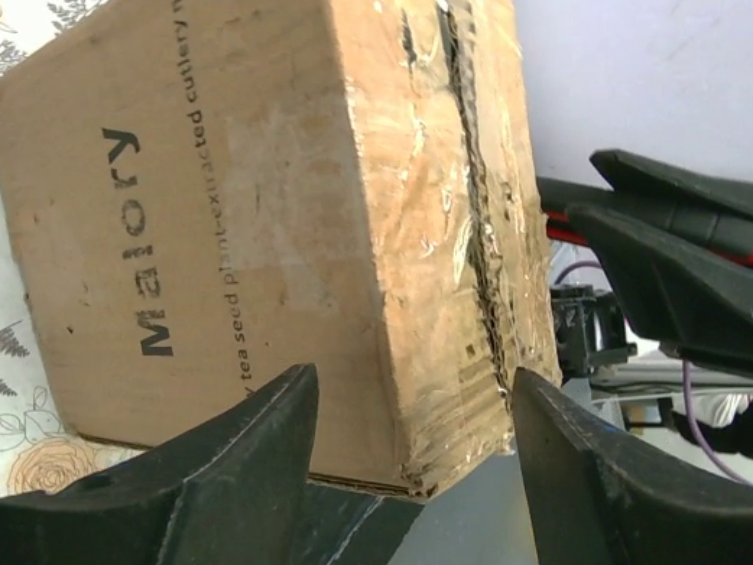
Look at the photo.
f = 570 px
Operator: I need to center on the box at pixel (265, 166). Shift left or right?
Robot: Left.
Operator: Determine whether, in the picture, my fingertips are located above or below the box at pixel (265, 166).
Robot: Below.
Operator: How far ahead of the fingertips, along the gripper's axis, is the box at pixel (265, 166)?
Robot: About 5.0 centimeters.
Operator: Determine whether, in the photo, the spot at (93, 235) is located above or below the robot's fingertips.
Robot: Above.
